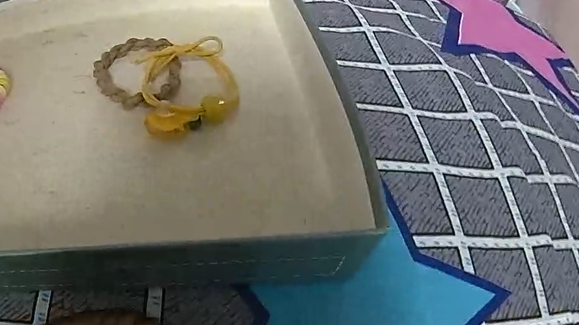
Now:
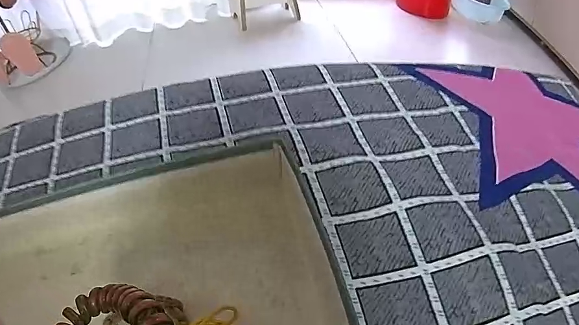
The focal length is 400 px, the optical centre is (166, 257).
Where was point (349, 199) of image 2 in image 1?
[326, 20]
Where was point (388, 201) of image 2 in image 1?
[359, 25]
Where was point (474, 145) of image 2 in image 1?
[441, 21]
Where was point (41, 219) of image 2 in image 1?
out of view
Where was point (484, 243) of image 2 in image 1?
[441, 63]
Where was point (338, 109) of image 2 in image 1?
out of view
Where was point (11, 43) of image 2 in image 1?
out of view
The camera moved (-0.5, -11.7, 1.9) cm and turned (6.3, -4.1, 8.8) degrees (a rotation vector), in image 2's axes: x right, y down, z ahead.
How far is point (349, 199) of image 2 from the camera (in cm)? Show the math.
Same point in image 1: (326, 20)
Lens distortion: too large to triangulate
Depth by eye ≈ 20.6 cm
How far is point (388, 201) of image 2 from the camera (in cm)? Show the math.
Same point in image 1: (359, 25)
Lens distortion: too large to triangulate
Depth by eye ≈ 19.7 cm
